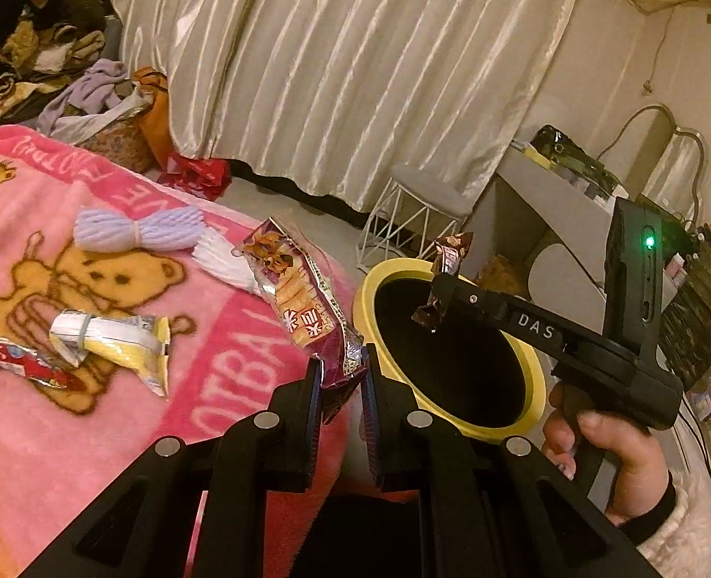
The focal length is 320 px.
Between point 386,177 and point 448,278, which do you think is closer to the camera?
point 448,278

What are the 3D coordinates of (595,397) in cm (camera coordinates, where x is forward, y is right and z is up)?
(13.6, 13.7, -6.2)

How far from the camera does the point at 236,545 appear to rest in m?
0.039

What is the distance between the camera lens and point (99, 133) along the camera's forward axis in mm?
850

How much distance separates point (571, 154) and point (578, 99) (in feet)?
1.225

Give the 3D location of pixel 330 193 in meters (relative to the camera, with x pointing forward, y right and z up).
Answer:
(1.452, -0.114, 0.445)

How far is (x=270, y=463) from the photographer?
66 mm

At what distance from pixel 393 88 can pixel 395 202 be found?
49.4 cm

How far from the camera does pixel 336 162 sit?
1.357 m

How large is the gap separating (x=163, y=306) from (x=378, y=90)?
1259mm

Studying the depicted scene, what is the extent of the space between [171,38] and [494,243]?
5.912ft

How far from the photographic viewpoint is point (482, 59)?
40.21 inches

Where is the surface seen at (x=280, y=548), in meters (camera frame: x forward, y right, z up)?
(0.146, -0.043, -0.160)

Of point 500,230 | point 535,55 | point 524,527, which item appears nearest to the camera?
point 524,527

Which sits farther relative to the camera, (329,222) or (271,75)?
(329,222)

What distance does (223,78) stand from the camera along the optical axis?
1.082 metres

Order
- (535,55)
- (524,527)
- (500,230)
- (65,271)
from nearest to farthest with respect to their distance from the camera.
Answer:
(524,527)
(65,271)
(535,55)
(500,230)

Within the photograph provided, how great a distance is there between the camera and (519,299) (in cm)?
15.2

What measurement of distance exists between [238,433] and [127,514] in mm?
36

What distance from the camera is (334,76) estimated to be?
3.640 ft

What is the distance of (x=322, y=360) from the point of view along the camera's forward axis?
0.369 ft

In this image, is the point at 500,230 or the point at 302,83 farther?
the point at 500,230

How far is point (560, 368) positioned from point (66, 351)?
1.093ft
